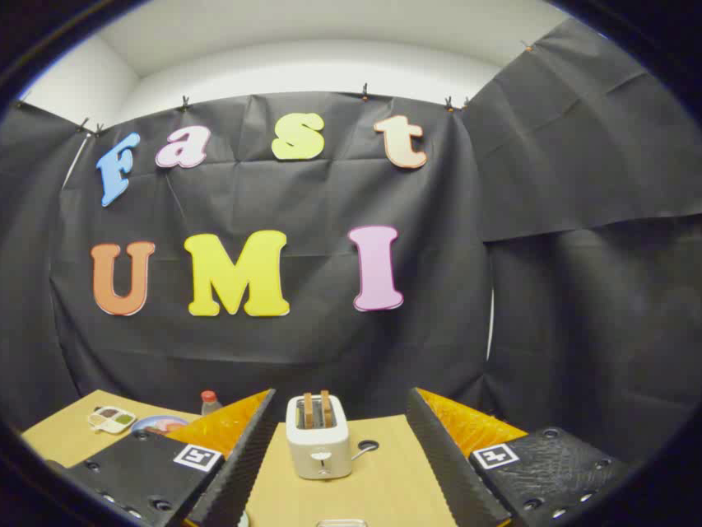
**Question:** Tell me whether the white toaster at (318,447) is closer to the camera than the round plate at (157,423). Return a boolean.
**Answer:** True

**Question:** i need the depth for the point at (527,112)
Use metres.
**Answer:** ~0.579 m.

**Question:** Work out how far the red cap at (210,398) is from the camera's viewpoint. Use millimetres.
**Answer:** ~433 mm.

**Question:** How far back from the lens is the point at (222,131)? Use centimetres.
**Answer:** ~83.9 cm.

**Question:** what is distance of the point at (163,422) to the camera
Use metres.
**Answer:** ~0.473 m.

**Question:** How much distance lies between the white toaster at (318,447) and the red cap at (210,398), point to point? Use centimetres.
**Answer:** ~25.8 cm.

